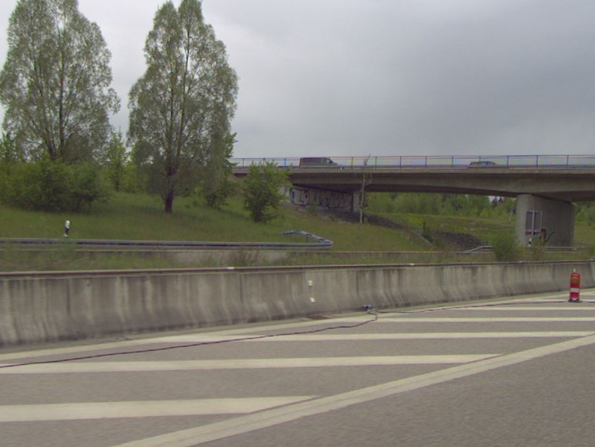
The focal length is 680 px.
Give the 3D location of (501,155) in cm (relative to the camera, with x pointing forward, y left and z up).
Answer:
(7085, -1926, 629)

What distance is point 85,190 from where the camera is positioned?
38.2 meters

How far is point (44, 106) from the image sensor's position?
40.0 m

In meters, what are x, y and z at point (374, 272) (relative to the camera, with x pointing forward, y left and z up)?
(14.99, -1.59, -1.00)

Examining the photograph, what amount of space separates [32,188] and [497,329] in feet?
99.8

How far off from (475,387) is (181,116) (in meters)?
38.5

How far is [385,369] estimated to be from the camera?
8.15 meters

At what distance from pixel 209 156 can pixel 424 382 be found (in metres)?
38.0

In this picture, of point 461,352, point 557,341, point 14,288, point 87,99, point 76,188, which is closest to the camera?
point 14,288

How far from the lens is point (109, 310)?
373 inches

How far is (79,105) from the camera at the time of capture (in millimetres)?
40781

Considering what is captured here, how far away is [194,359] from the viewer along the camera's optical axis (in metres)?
8.08

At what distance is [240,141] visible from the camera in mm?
57717

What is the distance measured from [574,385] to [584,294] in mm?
14933

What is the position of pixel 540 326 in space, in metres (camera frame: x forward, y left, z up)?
(13.13, -4.25, -1.78)

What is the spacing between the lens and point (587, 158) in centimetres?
6880

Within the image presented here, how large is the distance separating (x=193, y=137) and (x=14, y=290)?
37.9 meters

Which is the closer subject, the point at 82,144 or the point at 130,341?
the point at 130,341

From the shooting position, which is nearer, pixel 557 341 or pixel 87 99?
pixel 557 341

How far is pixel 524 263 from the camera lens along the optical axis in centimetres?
2144

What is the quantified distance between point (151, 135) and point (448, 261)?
27.6 metres

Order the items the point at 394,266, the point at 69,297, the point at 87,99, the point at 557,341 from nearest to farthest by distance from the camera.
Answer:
the point at 69,297, the point at 557,341, the point at 394,266, the point at 87,99

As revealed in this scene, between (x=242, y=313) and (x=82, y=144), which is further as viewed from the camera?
(x=82, y=144)
